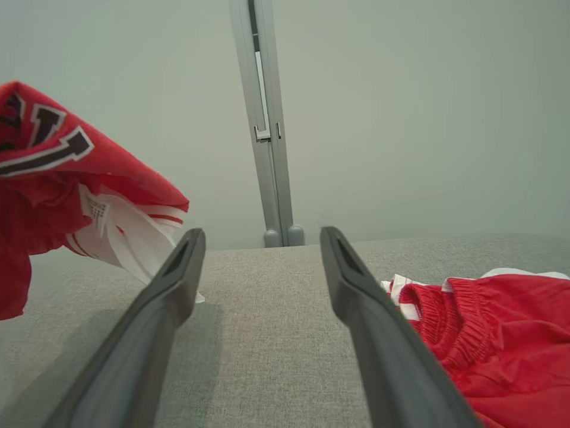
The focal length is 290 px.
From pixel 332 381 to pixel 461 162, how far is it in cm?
57.2

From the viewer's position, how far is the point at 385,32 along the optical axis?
52.5 cm

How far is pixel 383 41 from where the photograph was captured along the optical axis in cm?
53.2

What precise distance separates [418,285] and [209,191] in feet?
1.60

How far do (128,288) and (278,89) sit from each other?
1.450ft

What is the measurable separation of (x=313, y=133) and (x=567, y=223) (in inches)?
24.04

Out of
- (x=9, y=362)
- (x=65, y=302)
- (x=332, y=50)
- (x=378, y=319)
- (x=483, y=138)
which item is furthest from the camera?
(x=483, y=138)

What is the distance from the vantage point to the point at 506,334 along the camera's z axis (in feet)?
0.70

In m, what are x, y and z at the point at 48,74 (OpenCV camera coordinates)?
(-0.475, -0.284, 0.525)

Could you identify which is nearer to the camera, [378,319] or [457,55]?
[378,319]

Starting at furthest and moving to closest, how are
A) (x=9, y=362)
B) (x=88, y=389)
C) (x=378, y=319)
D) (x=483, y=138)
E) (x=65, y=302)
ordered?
(x=483, y=138)
(x=65, y=302)
(x=9, y=362)
(x=378, y=319)
(x=88, y=389)

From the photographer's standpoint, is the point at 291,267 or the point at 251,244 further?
the point at 251,244

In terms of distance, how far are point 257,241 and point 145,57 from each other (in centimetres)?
45.6

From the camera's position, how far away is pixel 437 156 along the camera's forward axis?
0.63 meters

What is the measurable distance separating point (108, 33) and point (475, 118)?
71.9 centimetres

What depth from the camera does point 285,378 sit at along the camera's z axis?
0.23 meters

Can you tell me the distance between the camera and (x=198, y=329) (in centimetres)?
27.4

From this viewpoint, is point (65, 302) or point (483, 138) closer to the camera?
point (65, 302)

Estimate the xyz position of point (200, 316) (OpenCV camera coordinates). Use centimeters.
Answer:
(-8.6, 10.5, 29.0)

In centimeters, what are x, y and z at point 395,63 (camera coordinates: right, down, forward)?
(19.9, -27.3, 54.9)

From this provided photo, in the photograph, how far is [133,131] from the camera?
1.903ft

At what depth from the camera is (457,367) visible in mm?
195

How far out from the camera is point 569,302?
0.24 m
